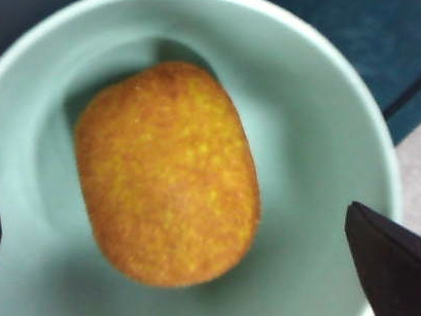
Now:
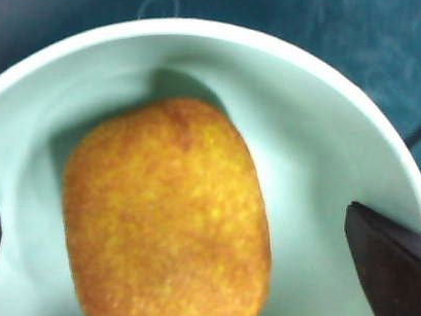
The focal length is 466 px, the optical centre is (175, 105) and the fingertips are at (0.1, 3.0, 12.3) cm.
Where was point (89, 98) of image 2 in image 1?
[95, 66]
